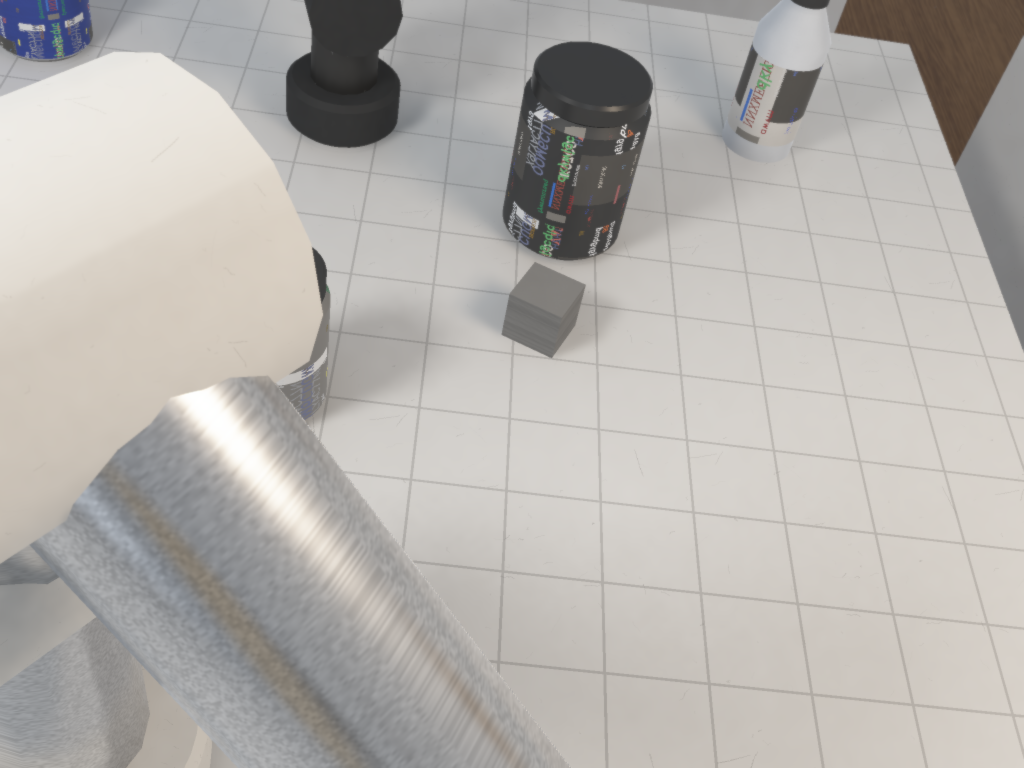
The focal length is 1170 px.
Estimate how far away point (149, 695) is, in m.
0.491
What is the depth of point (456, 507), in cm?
62.4
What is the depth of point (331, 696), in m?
0.272
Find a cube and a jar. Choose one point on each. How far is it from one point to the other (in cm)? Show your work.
Cube: pixel (543, 309), depth: about 68.7 cm
Jar: pixel (576, 149), depth: about 70.1 cm
Gap in the image plane: about 9.9 cm
Depth gap = 70.1 - 68.7 = 1.4 cm
Total distance = sqrt(gap in the image plane^2 + depth gap^2) = sqrt(9.9^2 + 1.4^2) = 10.0 cm
